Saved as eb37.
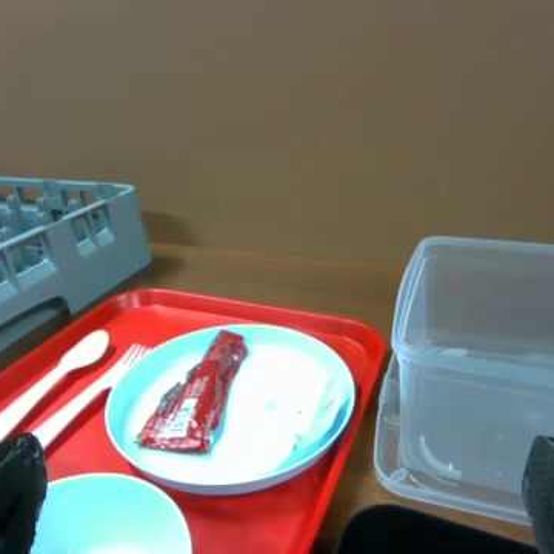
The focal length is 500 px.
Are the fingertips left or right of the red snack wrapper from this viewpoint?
Right.
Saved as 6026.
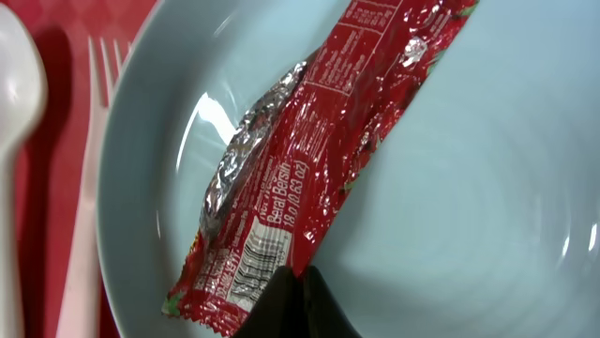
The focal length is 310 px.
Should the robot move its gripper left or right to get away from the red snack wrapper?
Left.
